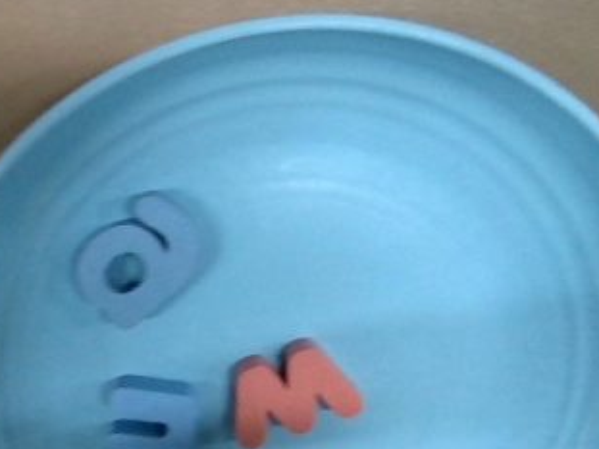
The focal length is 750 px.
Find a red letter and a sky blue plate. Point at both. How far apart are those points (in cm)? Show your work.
Red letter: at (289, 392), depth ≈ 19.9 cm
Sky blue plate: at (534, 216), depth ≈ 18.5 cm
Offset in the image plane ≈ 7.5 cm
Depth offset = 19.9 - 18.5 = 1.4 cm
Total distance = √(offset in the image plane² + depth offset²) = √(7.5² + 1.4²) = 7.6 cm
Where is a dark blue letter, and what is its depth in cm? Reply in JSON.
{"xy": [147, 438], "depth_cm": 20.6}
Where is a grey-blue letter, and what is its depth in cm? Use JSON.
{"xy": [131, 263], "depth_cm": 19.3}
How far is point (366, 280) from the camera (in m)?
0.195
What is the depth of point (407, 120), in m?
0.178
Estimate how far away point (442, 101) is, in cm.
17.3
